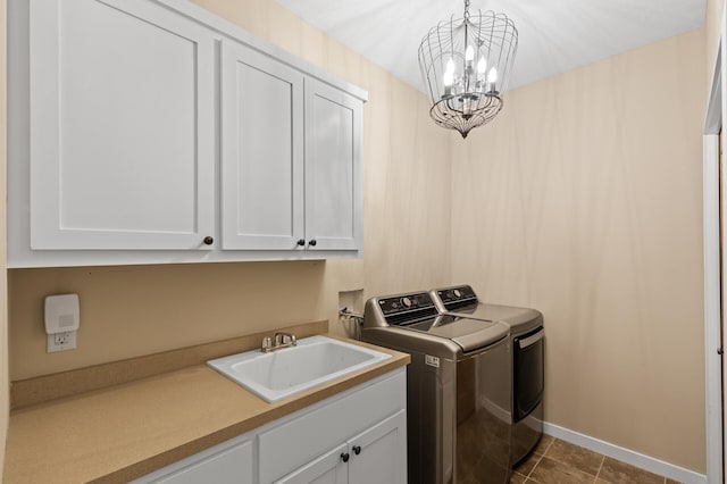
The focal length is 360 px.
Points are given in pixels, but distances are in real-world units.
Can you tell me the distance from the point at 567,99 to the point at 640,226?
0.98 meters

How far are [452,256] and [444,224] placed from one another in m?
0.29

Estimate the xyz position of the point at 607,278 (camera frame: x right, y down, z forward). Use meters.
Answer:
(1.57, 0.24, 2.31)

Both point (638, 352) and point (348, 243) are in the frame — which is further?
point (638, 352)

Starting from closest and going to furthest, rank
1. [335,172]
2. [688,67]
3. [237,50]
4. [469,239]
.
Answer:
[237,50]
[335,172]
[688,67]
[469,239]

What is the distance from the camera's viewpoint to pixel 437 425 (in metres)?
1.72

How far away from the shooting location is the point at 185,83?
1231mm

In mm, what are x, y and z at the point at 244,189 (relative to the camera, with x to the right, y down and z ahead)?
(-459, -204, 1389)

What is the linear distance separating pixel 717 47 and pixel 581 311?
161 centimetres

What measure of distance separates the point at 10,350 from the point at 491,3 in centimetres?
246

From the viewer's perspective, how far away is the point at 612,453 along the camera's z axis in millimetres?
2275

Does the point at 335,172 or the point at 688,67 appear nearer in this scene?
the point at 335,172

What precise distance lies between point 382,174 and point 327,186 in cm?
84

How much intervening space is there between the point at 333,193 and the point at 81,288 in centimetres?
105

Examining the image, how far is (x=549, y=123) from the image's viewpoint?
2.56 m

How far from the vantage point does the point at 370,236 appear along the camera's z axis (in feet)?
7.79

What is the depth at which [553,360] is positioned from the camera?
2529mm

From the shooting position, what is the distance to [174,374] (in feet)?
4.67

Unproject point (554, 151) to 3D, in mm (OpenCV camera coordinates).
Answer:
(1350, -637, 2533)

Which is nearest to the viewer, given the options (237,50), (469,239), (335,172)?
(237,50)

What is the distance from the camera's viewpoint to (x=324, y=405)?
1.26 meters

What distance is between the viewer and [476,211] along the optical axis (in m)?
2.92

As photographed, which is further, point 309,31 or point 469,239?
point 469,239
